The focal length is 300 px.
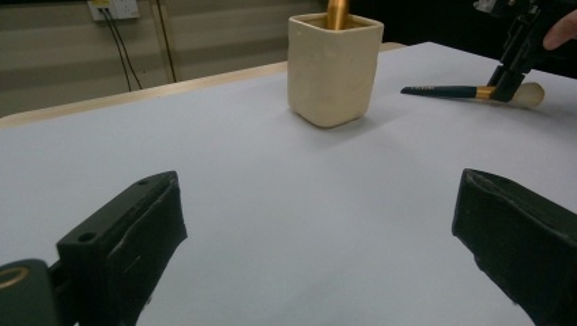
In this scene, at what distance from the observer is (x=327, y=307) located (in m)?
0.173

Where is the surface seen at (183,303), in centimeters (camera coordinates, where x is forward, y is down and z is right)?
(17.3, 8.3, -6.3)

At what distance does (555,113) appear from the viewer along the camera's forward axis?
38.7cm

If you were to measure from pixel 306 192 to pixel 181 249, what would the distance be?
0.358 ft

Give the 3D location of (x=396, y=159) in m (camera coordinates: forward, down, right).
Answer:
(0.297, -0.004, 0.108)

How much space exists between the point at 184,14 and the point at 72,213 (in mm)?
1344

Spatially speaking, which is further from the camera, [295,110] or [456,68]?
[456,68]

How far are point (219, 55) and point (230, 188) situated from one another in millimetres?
1415

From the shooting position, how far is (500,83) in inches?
15.08

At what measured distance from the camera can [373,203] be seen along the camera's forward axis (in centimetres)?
24.6

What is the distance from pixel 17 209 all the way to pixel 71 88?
1228 millimetres

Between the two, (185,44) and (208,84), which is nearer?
(208,84)

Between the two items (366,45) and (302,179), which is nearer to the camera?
(302,179)

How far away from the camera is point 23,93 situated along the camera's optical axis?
1.114 meters

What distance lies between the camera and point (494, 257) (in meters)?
0.077

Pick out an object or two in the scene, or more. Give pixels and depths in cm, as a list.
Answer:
- cup [334, 69]: 29.3 cm

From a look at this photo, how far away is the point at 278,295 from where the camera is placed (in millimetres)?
179

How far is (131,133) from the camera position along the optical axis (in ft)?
1.068
